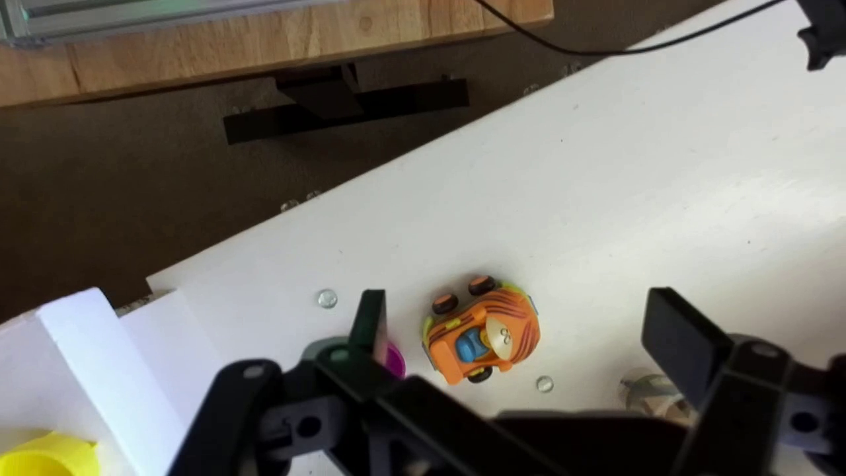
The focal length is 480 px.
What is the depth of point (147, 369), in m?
0.393
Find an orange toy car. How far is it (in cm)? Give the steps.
Location: (480, 338)
Edge pixels: (429, 356), (533, 303)
Apparent size = √((533 − 429)² + (356 − 303)²) = 117 px
True size ≈ 11.2 cm
Depth = focal length × true size / apparent size = 480 × 11.2 / 117 = 45.9 cm
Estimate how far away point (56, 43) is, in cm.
48.1
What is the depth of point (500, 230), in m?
0.502
